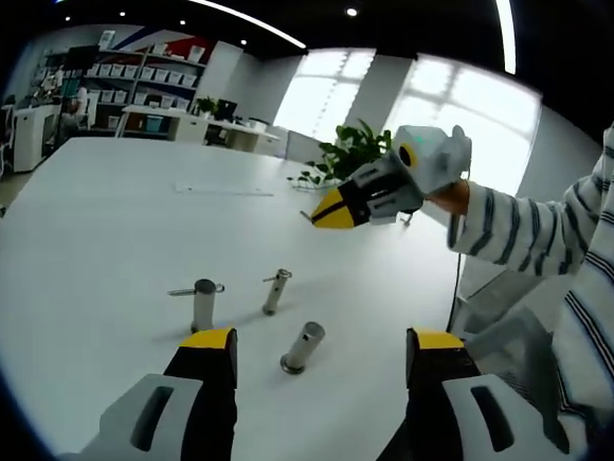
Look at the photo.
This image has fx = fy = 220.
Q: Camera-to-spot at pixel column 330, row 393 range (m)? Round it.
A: 0.19 m
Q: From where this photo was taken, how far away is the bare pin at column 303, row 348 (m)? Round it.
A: 0.18 m
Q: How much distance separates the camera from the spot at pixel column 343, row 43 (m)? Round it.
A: 2.82 m
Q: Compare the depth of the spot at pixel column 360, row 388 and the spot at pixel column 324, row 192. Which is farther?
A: The spot at pixel column 324, row 192
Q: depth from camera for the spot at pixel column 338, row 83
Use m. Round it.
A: 3.04 m
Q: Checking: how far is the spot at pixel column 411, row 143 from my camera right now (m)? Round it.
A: 0.19 m
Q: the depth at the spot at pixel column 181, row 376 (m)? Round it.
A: 0.06 m
